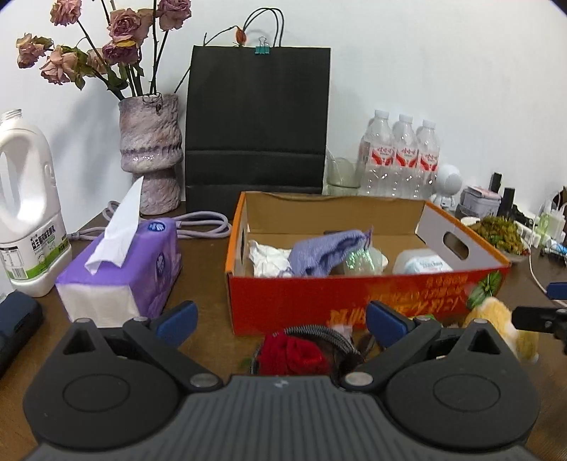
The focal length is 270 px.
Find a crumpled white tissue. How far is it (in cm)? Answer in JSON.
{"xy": [268, 257], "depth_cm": 30.4}
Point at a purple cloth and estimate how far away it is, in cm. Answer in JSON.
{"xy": [326, 254], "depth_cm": 26.5}
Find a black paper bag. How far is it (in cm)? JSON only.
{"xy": [257, 121], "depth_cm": 43.1}
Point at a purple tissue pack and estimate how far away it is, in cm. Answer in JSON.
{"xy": [124, 270], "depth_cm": 19.7}
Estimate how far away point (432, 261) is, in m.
0.287
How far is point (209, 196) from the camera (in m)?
0.469
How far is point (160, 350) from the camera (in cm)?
7.0
